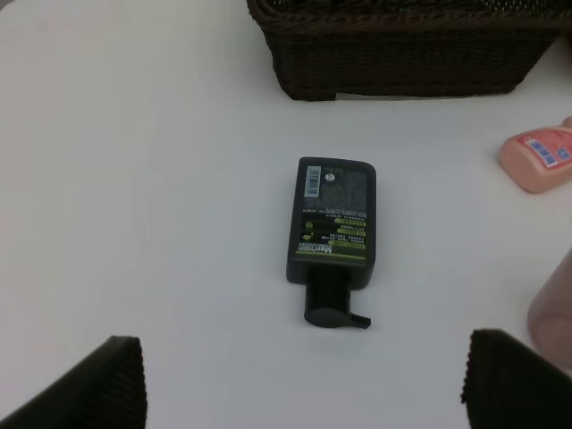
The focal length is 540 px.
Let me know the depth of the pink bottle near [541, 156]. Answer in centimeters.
Maybe 44.7 centimeters.

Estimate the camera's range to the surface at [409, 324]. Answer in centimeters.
Around 39.6 centimeters.

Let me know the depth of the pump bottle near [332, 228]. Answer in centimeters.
I'd estimate 40.2 centimeters.

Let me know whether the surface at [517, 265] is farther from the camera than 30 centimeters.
Yes.

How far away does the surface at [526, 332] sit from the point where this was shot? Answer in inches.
Approximately 15.7 inches.

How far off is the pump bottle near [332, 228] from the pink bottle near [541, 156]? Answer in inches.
~7.4 inches

